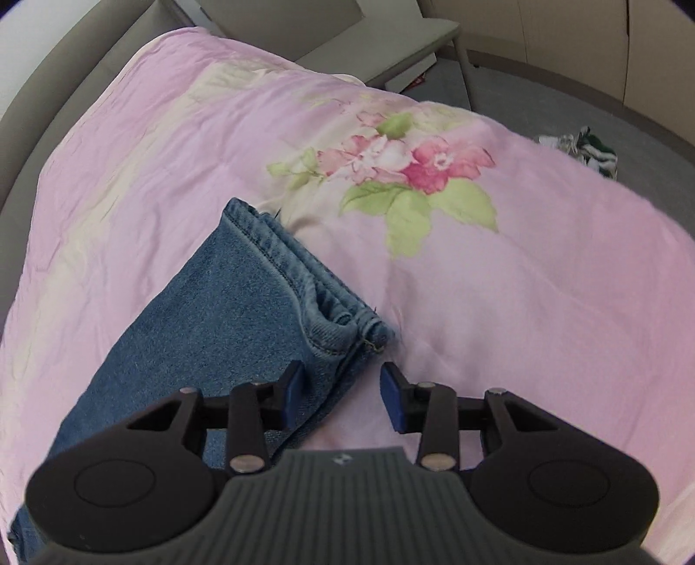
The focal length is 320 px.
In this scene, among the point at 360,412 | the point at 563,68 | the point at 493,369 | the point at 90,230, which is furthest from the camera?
the point at 563,68

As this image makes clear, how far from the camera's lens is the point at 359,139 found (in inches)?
10.62

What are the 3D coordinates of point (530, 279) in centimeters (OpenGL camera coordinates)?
(9.8, 0.8, -15.3)

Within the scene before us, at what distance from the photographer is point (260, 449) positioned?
0.062 m

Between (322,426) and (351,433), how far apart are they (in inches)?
0.64

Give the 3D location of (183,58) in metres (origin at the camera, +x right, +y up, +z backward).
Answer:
(-0.393, 0.565, -0.553)

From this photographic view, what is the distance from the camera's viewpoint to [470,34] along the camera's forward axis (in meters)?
1.061

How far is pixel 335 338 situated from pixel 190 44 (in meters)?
0.869

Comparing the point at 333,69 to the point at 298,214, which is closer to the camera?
the point at 298,214

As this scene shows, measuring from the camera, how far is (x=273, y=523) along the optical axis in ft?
0.133

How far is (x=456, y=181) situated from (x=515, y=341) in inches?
4.39

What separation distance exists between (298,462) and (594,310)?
164mm

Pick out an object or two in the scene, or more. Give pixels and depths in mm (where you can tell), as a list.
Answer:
- bedsheet (521, 283): 154 mm
- grey bench (369, 52): 673 mm
- jeans (217, 313)

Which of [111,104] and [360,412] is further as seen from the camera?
[111,104]

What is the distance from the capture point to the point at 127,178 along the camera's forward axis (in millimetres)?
471

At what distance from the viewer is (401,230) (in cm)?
19.7

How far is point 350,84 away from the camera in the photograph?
0.358 m

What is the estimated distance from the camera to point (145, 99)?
0.557 meters
